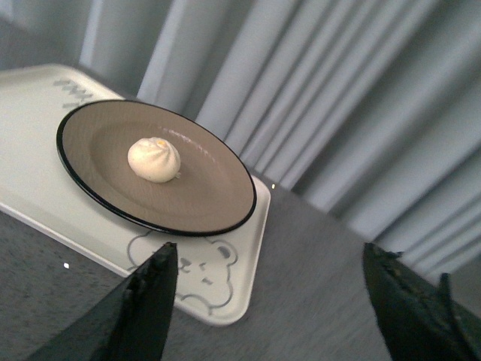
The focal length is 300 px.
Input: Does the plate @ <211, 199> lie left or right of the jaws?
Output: left
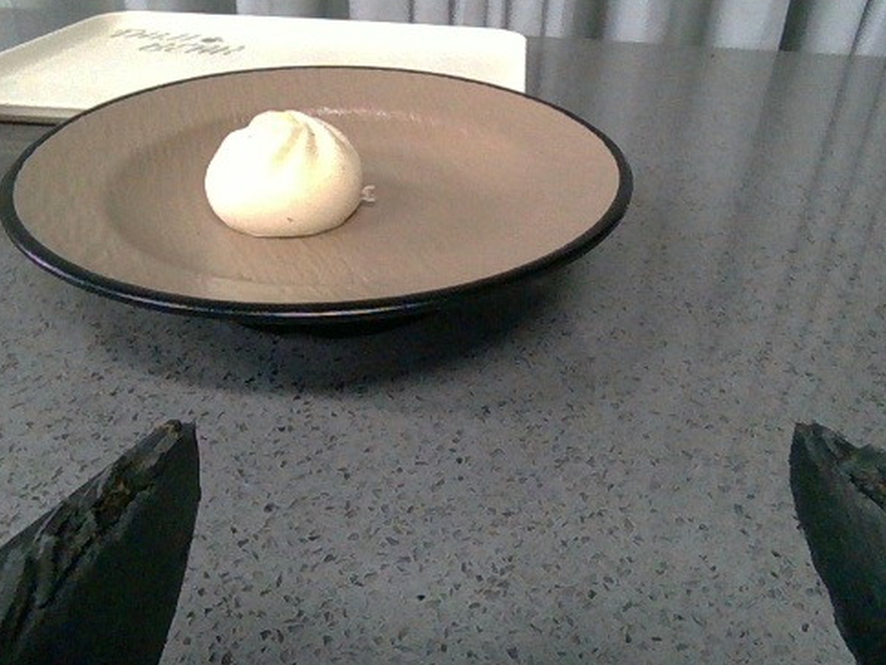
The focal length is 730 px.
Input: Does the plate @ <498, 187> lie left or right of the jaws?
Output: right
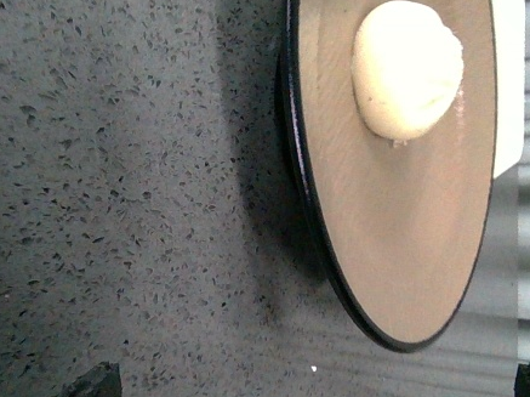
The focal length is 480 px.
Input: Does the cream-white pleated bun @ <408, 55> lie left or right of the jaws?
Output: right
